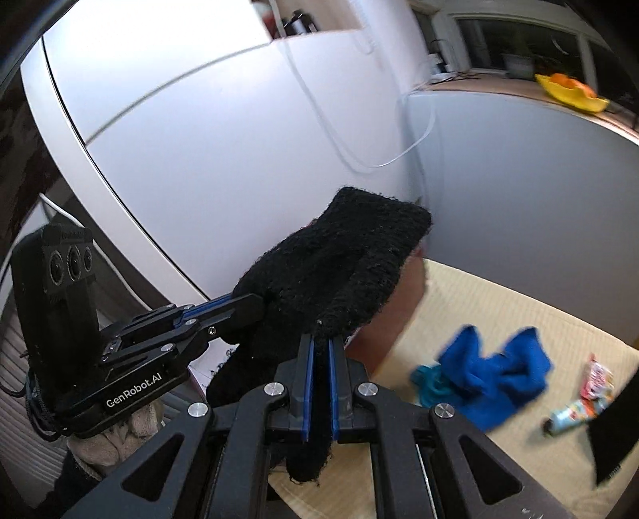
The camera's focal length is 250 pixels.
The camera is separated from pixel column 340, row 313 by 117 mm.
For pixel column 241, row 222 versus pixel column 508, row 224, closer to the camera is pixel column 241, row 222.
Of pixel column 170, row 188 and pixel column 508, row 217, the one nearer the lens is pixel column 170, row 188.
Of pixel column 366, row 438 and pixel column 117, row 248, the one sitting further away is pixel column 117, row 248.
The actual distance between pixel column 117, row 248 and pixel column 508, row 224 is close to 813 mm.
